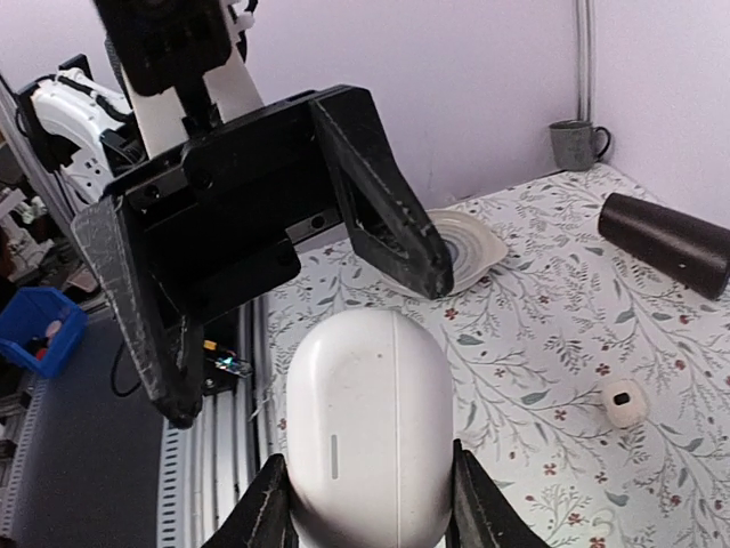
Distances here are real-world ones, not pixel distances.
1. Say how far pixel [564, 48] is from pixel [438, 522]. Use a full sentence.
The straight-line distance between pixel [564, 48] and pixel [438, 522] is 79.6 centimetres.
2. Depth of pixel [254, 156] from the viewer? Use a full sentence.
Pixel [254, 156] sits 12.9 centimetres from the camera.
3. Range to pixel [564, 48]? Use a full sentence.
The estimated depth of pixel [564, 48] from the camera is 59.4 centimetres.
4. Tell me if pixel [438, 522] is nearer to the camera than 4 centimetres. Reply YES or NO.
NO.
5. Looking at this photo, is pixel [673, 496] or pixel [439, 409] farther from where the picture was taken? Use a full sentence.
Given pixel [673, 496] and pixel [439, 409], the farther one from the lens is pixel [673, 496].
6. Give me the range from the camera to pixel [416, 267]. Use a full sentence.
Pixel [416, 267] has a depth from the camera of 10.1 centimetres.
